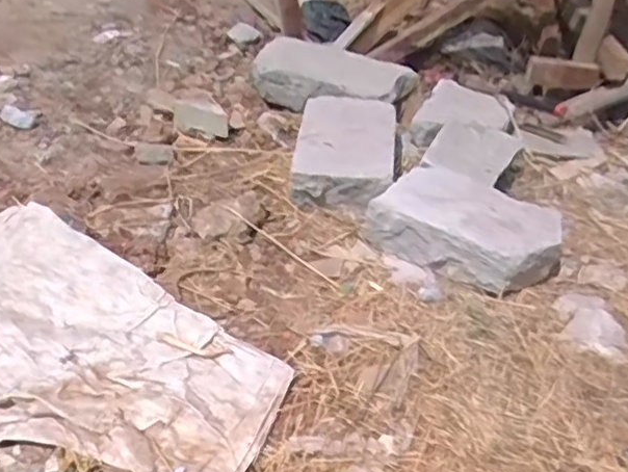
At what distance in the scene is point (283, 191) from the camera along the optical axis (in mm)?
1329

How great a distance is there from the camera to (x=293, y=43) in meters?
1.638

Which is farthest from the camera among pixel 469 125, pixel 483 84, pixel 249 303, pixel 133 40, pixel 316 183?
pixel 133 40

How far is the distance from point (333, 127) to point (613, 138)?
2.704 feet

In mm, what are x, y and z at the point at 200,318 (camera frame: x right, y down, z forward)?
(-177, 129, 979)

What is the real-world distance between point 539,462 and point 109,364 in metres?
0.604

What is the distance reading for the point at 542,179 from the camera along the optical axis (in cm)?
147.8

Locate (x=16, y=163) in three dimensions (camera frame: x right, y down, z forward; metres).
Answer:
(-0.676, -0.164, 1.432)

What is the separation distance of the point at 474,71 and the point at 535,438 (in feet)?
4.333

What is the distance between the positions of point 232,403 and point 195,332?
14.3 centimetres

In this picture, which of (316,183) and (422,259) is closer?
(422,259)

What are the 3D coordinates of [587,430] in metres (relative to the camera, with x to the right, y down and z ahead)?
(0.361, 0.257, 0.820)

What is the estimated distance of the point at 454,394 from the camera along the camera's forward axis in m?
0.876

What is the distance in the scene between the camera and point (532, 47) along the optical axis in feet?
6.582

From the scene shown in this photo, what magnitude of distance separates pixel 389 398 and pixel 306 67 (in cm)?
100.2

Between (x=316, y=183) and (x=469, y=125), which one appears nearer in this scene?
(x=316, y=183)

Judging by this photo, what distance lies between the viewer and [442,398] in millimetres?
874

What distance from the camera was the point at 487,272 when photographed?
1.080 m

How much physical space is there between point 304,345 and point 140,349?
0.246m

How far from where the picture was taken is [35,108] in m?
1.701

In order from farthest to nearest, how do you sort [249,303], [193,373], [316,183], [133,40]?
1. [133,40]
2. [316,183]
3. [249,303]
4. [193,373]

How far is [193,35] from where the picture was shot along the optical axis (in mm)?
2122

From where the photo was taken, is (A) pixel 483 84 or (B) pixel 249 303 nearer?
(B) pixel 249 303
